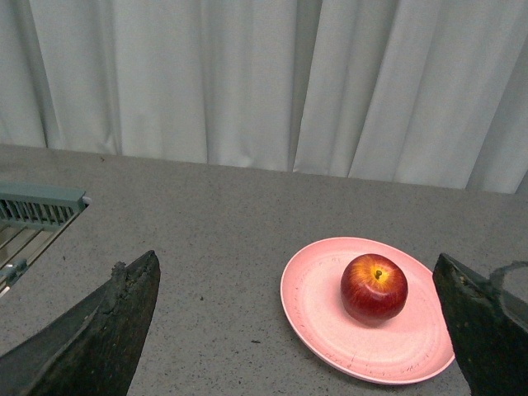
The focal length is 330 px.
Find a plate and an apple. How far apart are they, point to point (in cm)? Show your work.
Plate: at (407, 350), depth ~ 38.4 cm
Apple: at (374, 289), depth ~ 38.2 cm
Gap in the image plane ~ 8.3 cm
Depth gap = 38.4 - 38.2 = 0.2 cm
Straight-line distance = sqrt(gap in the image plane**2 + depth gap**2) = sqrt(8.3**2 + 0.2**2) = 8.3 cm
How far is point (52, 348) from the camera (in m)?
0.062
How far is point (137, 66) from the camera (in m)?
0.663
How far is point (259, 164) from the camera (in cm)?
75.9
